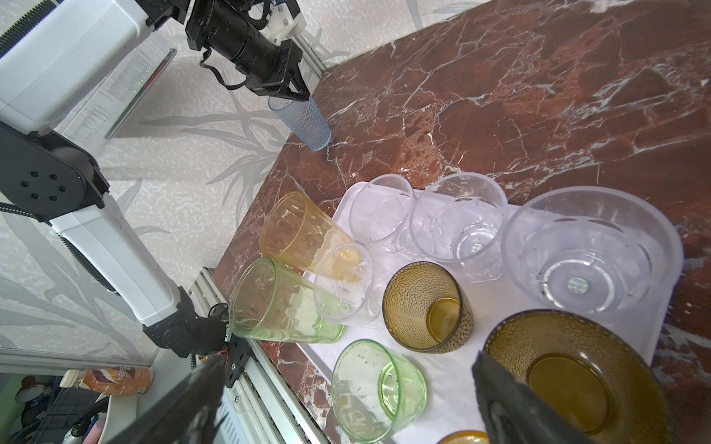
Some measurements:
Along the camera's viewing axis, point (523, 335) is 7.2 in out.
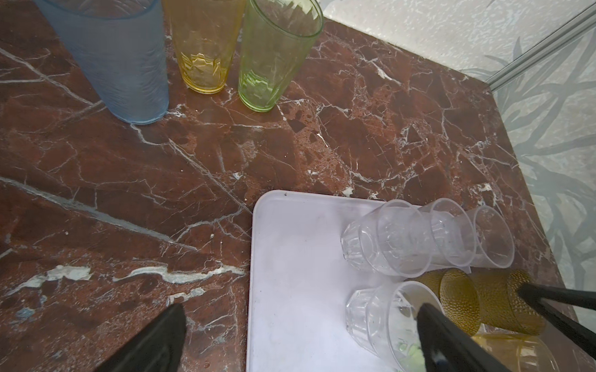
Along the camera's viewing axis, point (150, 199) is 10.4 in out.
